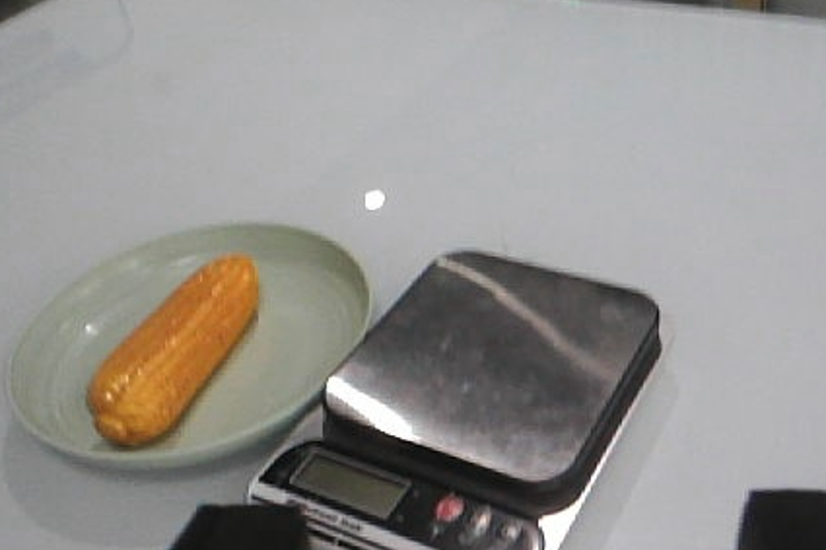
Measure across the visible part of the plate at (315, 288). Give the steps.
Physical span ≈ 19.3 cm
Edges: (21, 421), (362, 271)
Apparent span = sqrt((362 - 21)^2 + (421 - 271)^2) = 373 px
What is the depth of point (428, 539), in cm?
40.8
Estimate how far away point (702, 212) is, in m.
0.63
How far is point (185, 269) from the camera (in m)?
0.60
